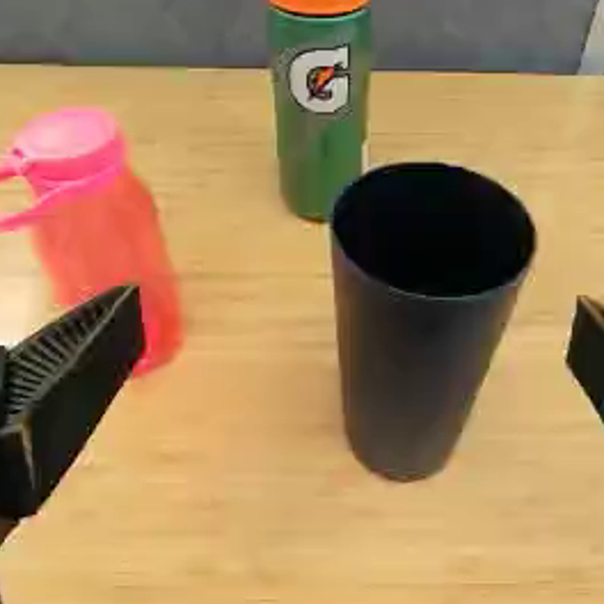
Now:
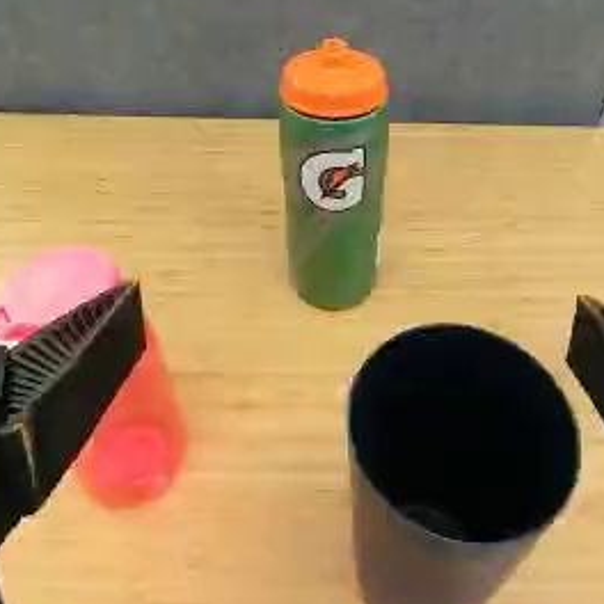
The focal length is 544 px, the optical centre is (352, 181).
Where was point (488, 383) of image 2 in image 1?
[459, 221]
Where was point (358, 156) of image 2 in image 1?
[342, 55]
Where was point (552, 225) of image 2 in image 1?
[530, 154]
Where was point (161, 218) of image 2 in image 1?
[157, 149]
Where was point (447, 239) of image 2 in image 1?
hidden
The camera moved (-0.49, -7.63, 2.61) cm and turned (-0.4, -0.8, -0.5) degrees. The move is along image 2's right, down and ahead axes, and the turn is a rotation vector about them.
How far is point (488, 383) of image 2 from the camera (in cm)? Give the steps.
Match in image 1: (459, 221)
Lens distortion: small
With the camera's turn undone = (459, 221) rotated by (0.4, 0.8, 0.5) degrees = (467, 218)
Shift in y = 218 - 383 = -165 px
Pixels from centre = 218 - 181 = 37 px
Depth = (focal length * move down - pixels from centre * move ahead) / shift = (544 * (-7.63) - 37 * 2.61) / (-165) = (-4150.72 - 96.57) / (-165) = -4247.29 / (-165) = 25.7 cm
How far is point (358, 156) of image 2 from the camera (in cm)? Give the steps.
Match in image 1: (342, 55)
Lens distortion: small
With the camera's turn undone = (342, 55) rotated by (0.4, 0.8, 0.5) degrees = (351, 51)
Shift in y = 51 - 156 = -105 px
Pixels from centre = 51 - 181 = -130 px
Depth = (focal length * move down - pixels from centre * move ahead) / shift = (544 * (-7.63) - (-130) * 2.61) / (-105) = (-4150.72 - (-339.3)) / (-105) = -3811.42 / (-105) = 36.3 cm
